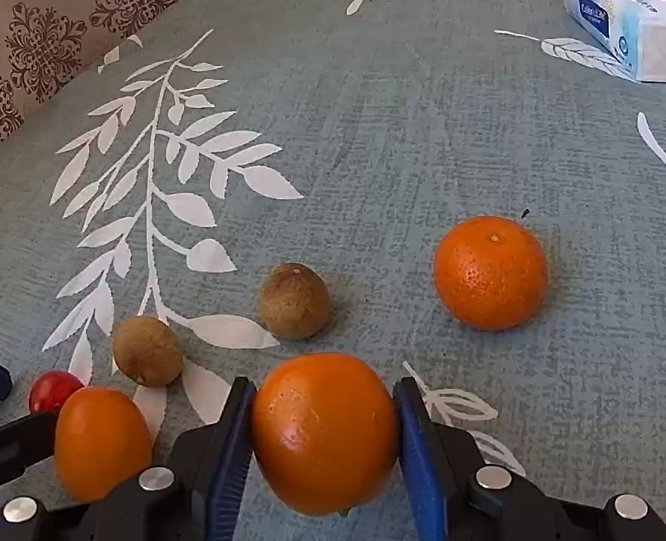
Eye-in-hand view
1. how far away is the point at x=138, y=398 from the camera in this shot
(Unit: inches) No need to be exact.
approx. 7 in
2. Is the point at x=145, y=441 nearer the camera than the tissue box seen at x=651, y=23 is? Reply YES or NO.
YES
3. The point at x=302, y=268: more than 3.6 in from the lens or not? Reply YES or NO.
YES
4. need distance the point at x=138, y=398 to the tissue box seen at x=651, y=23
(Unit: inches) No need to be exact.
approx. 13 in
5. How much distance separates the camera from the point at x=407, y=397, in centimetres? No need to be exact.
approx. 11 cm
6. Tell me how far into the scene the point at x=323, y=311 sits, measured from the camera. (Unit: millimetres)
approx. 163 mm
